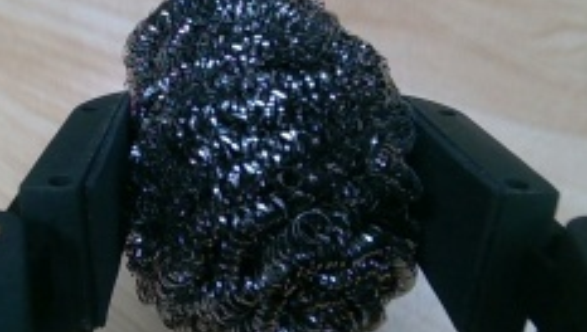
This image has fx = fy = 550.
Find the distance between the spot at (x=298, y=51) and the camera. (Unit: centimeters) Approx. 9 centimeters.
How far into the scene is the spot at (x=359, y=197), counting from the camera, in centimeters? Approx. 8 centimeters.
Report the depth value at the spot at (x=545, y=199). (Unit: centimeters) Approx. 8 centimeters.
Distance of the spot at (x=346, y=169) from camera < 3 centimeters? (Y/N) N.
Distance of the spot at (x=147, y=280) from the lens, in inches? Approx. 3 inches.
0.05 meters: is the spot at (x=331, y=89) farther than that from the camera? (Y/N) Y.
